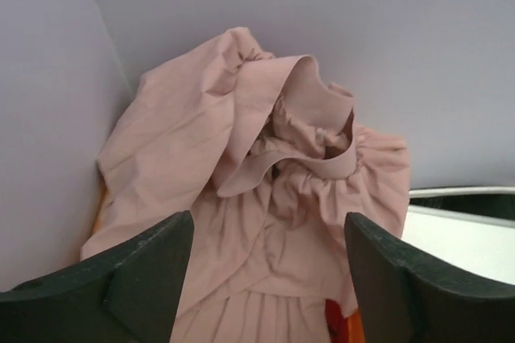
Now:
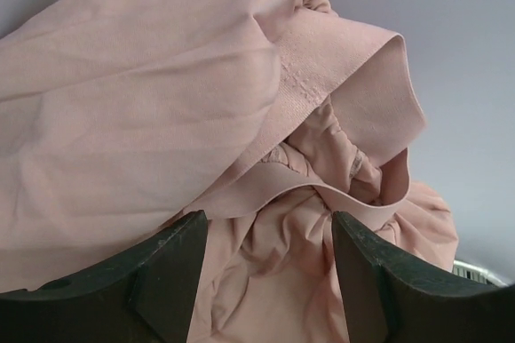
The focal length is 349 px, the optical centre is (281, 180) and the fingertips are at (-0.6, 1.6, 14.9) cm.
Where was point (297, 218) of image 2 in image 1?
[292, 181]
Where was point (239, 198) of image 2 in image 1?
[247, 179]
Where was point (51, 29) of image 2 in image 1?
[130, 122]
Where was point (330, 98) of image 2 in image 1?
[283, 103]
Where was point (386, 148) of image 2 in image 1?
[332, 121]
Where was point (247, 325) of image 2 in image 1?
[293, 264]
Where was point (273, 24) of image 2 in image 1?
[225, 83]
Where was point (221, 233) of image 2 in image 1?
[252, 202]
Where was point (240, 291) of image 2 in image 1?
[281, 241]
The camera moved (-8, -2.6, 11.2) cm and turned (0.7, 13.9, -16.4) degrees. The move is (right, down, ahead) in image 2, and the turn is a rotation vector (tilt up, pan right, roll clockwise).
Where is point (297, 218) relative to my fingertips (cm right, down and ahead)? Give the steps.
Same point in image 1: (292, 181)
Lens distortion: small
With the camera's turn undone = (292, 181) rotated by (-0.7, -13.9, 16.4) degrees = (206, 176)
Disparity in x = 206 - 297 = -91 px
Pixels from centre = 206 - 281 = -75 px
Depth = (focal length · move right - pixels from centre · move ahead) / disparity = (349 · (-8) - (-75) · 11.2) / (-91) = (-2792 - (-840)) / (-91) = -1952 / (-91) = 21.5 cm
Right of the camera = (x - centre x) · depth / focal length = (297 - 281) · 21.5 / 349 = 1.0 cm
Down from the camera = (y - centre y) · depth / focal length = (218 - 180) · 21.5 / 349 = 2.3 cm
From the fingertips = (right, down, depth) - fingertips = (1.0, 2.3, 21.5) - (-0.6, 1.6, 14.9) = (1.6, 0.7, 6.6) cm
Is that point where the fingertips would close? no
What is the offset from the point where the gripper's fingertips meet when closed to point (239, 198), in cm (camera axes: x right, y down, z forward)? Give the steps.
Same point in image 1: (247, 179)
Lens distortion: small
With the camera's turn undone = (247, 179) rotated by (-0.7, -13.9, 16.4) degrees = (160, 161)
Disparity in x = 160 - 239 = -79 px
Pixels from centre = 160 - 281 = -121 px
Depth = (focal length · move right - pixels from centre · move ahead) / disparity = (349 · (-8) - (-121) · 11.2) / (-79) = (-2792 - (-1355.2)) / (-79) = -1436.8 / (-79) = 18.2 cm
Right of the camera = (x - centre x) · depth / focal length = (239 - 281) · 18.2 / 349 = -2.2 cm
Down from the camera = (y - centre y) · depth / focal length = (198 - 180) · 18.2 / 349 = 0.9 cm
From the fingertips = (right, down, depth) - fingertips = (-2.2, 0.9, 18.2) - (-0.6, 1.6, 14.9) = (-1.6, -0.7, 3.3) cm
Is that point where the fingertips would close? no
